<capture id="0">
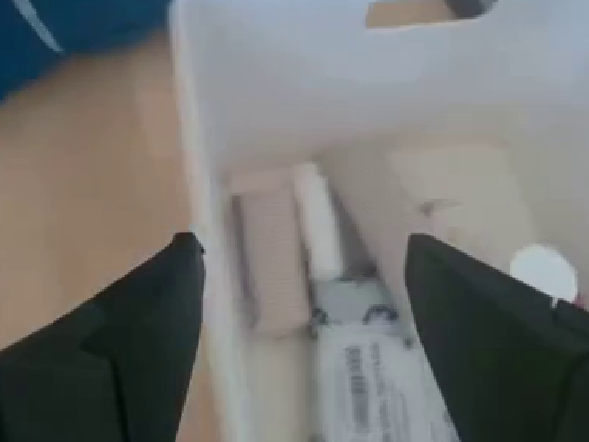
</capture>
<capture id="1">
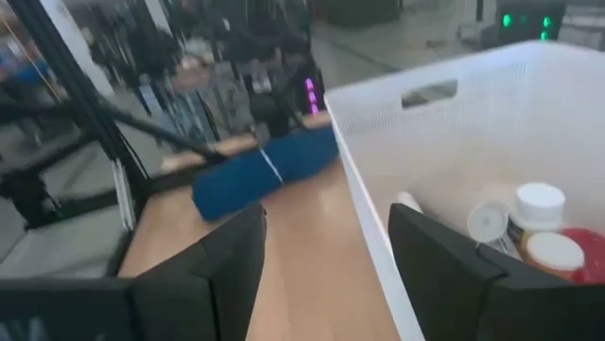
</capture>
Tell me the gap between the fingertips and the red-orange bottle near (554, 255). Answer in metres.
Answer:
About 0.335 m straight-line.
